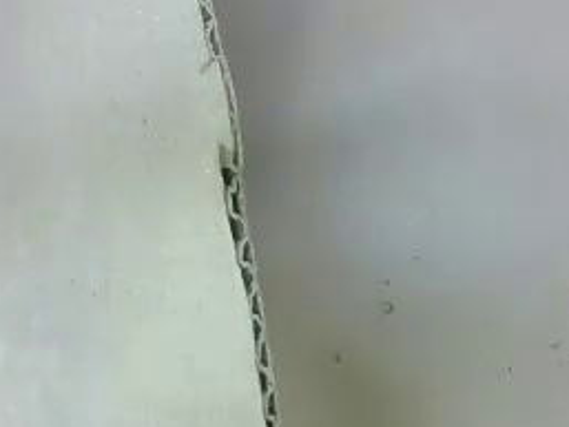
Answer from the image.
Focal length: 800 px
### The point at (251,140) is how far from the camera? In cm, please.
28.7 cm or so.

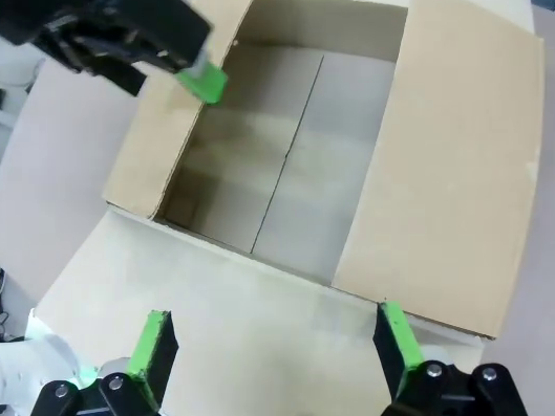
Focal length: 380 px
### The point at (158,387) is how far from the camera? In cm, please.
10.9 cm or so.

